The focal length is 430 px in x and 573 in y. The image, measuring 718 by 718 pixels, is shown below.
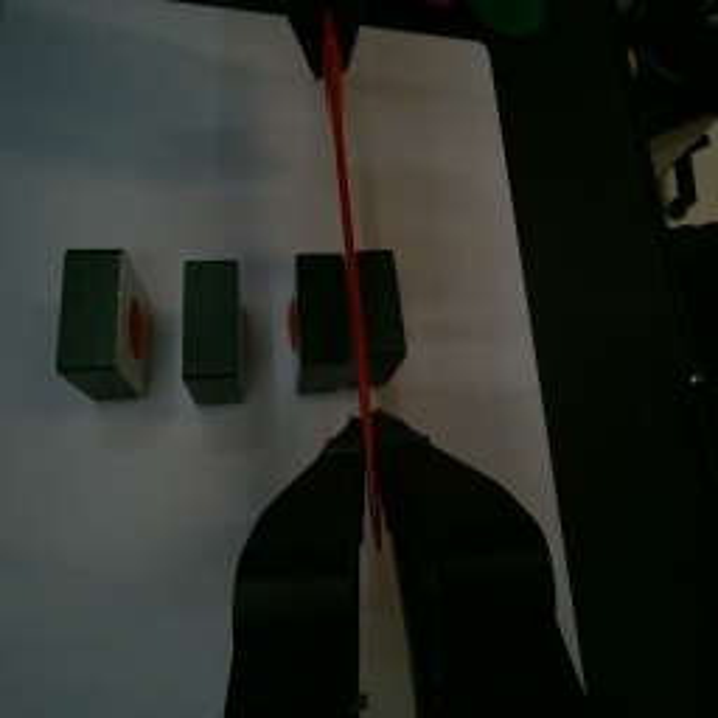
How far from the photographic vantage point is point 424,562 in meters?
0.080

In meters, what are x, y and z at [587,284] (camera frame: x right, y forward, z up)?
(0.115, 0.217, 0.031)

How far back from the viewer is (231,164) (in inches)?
7.67

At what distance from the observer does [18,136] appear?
18.2 centimetres

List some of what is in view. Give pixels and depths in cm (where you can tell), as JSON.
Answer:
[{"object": "knife", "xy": [343, 178]}, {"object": "end block", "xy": [382, 307], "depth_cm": 15.9}, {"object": "board", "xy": [197, 141], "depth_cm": 19.4}]

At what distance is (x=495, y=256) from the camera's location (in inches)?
8.25

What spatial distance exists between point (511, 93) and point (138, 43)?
190 millimetres

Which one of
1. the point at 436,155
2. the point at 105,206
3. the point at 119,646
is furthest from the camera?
the point at 436,155

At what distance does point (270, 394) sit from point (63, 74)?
0.144 m

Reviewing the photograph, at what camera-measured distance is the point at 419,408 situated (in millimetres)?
186

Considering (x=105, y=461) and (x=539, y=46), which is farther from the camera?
(x=539, y=46)

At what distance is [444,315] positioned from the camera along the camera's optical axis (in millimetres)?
198

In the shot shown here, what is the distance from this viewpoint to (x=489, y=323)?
0.660 ft

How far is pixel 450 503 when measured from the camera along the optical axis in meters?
0.084

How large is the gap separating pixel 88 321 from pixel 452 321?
14.3 centimetres

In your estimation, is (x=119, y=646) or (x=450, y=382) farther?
(x=450, y=382)

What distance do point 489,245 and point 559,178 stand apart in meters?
0.056

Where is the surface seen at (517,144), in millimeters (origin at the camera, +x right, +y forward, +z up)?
(84, 228, 88)
